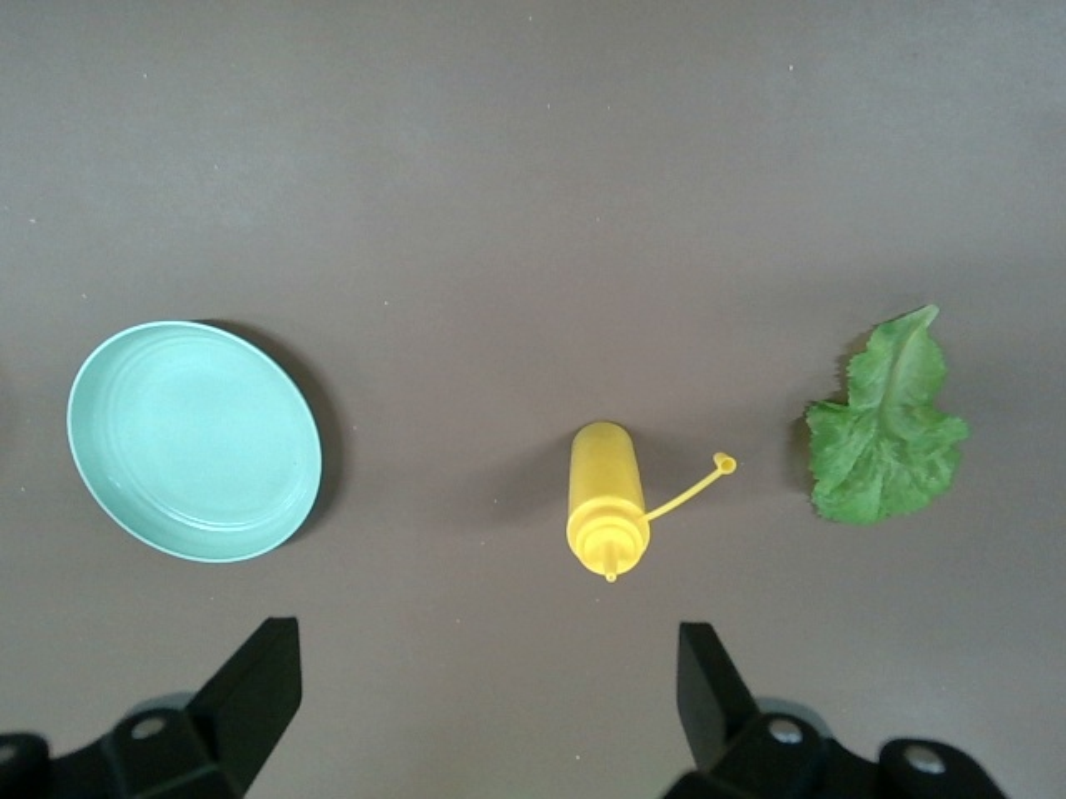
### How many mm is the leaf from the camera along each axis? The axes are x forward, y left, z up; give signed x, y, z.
(479, -259, -35)

